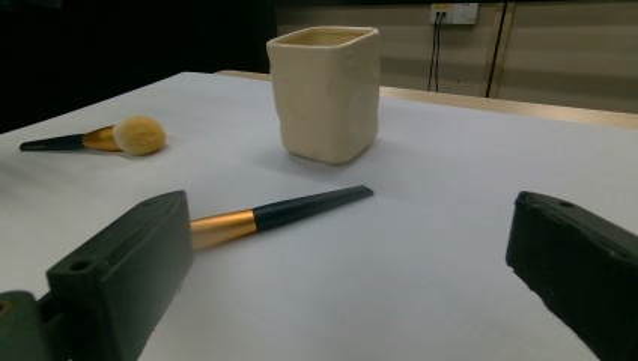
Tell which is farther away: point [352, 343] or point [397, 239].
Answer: Point [397, 239]
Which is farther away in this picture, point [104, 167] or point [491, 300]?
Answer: Point [104, 167]
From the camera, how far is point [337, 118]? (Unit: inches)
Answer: 10.9 inches
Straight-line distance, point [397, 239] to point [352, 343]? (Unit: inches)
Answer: 3.2 inches
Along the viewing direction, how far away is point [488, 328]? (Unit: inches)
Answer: 6.5 inches
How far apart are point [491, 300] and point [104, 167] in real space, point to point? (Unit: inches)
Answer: 14.8 inches
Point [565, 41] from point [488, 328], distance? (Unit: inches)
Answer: 55.0 inches
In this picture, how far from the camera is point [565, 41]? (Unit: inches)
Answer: 45.7 inches
